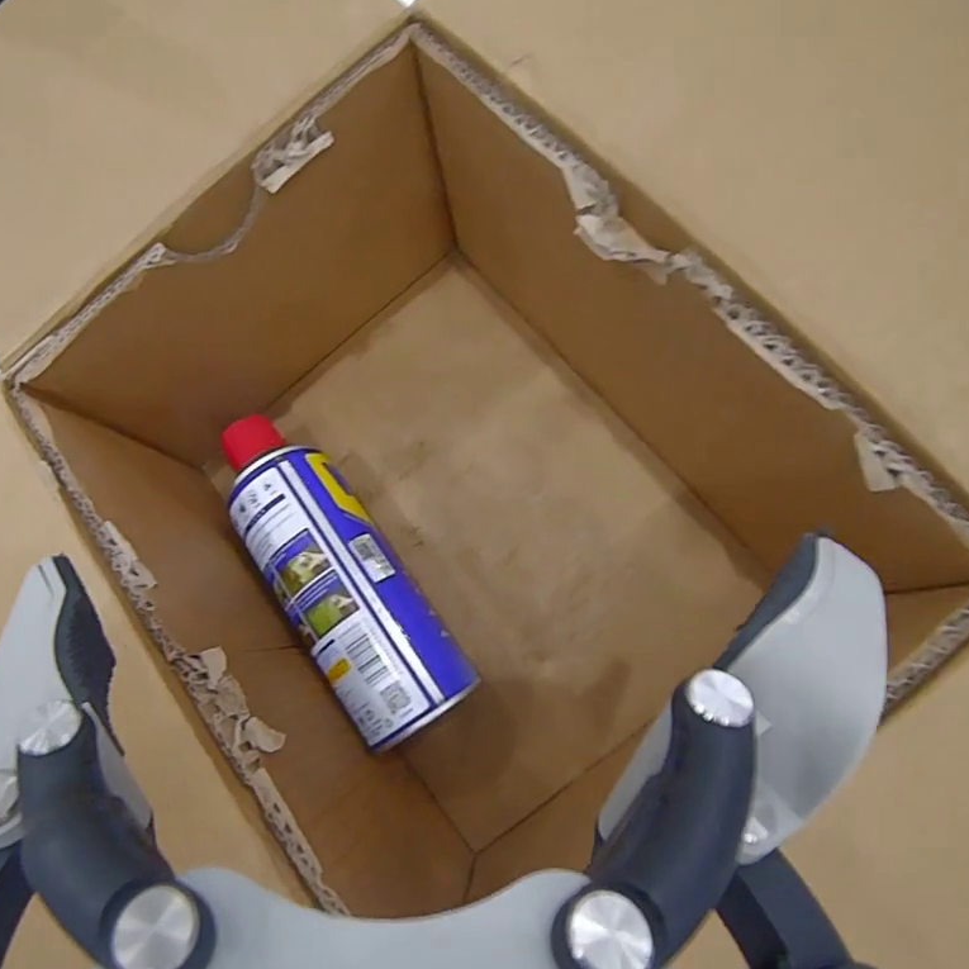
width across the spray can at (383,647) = 6 cm
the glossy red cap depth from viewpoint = 34 cm
